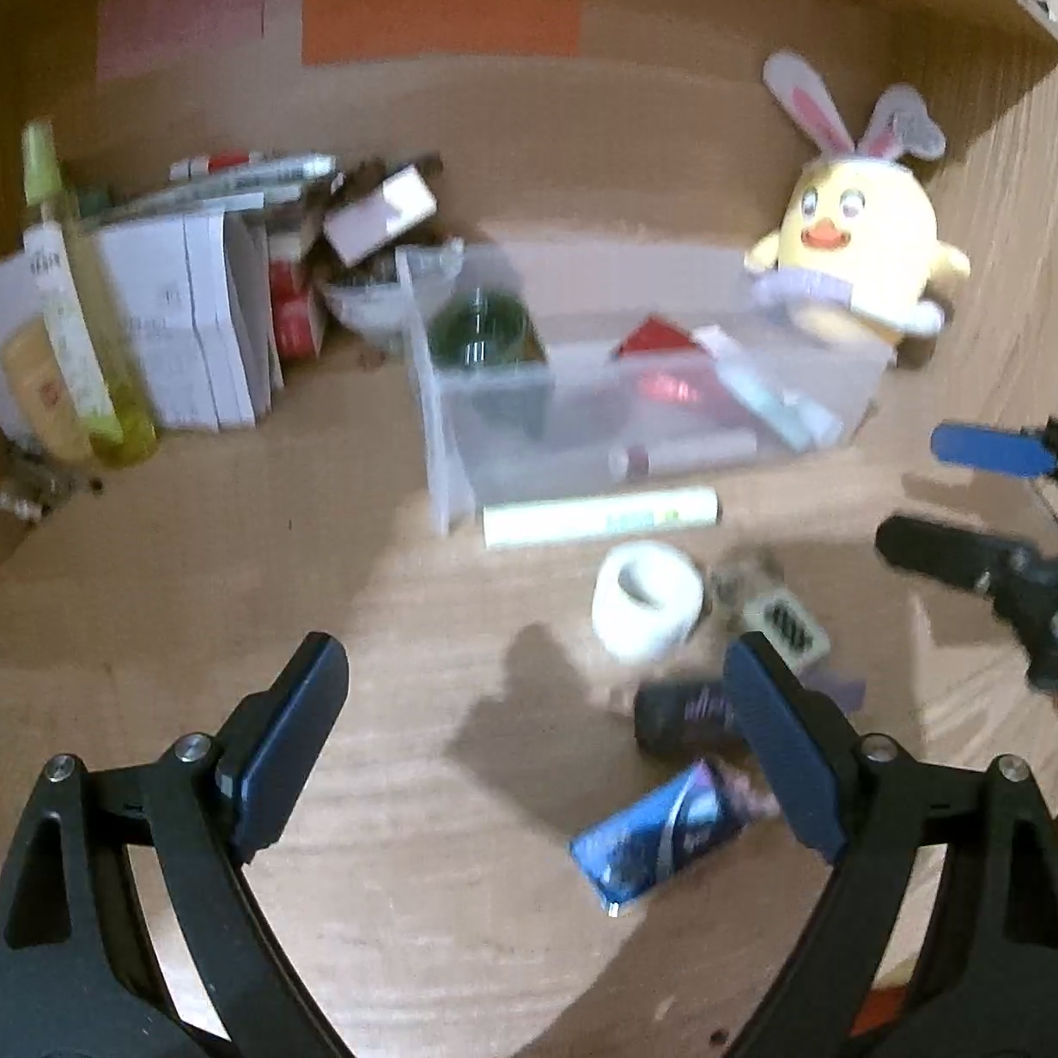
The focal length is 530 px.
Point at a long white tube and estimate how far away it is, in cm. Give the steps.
Position in the image: (598, 518)
Edges: (481, 529), (720, 506)
Size in the image = √((720 - 481)² + (529 - 506)²) = 240 px
Physical size ≈ 10.9 cm
Depth = focal length × physical size / size in the image = 530 × 10.9 / 240 = 24.1 cm
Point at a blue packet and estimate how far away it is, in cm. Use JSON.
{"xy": [658, 840], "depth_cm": 12.7}
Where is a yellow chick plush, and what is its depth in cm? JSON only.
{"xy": [855, 243], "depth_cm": 31.6}
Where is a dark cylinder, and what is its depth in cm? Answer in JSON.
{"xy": [684, 715], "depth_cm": 14.0}
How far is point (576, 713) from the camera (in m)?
0.173
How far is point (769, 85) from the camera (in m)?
0.321
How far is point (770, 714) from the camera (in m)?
0.086
